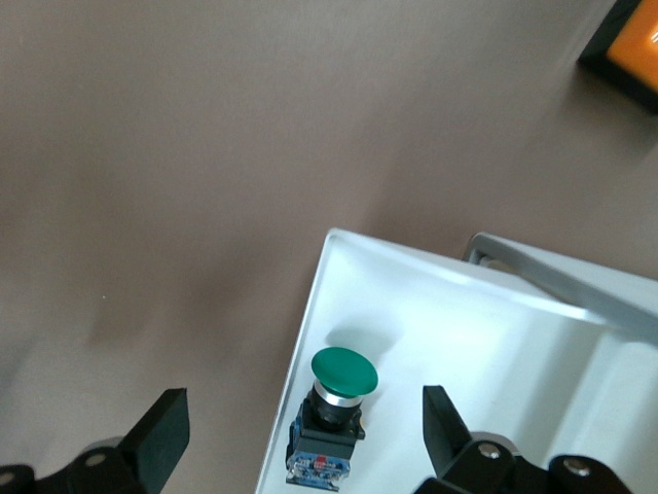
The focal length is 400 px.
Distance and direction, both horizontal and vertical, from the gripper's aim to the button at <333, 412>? right by 1.2 cm and down by 3.7 cm
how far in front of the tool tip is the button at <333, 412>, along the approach 5.2 cm
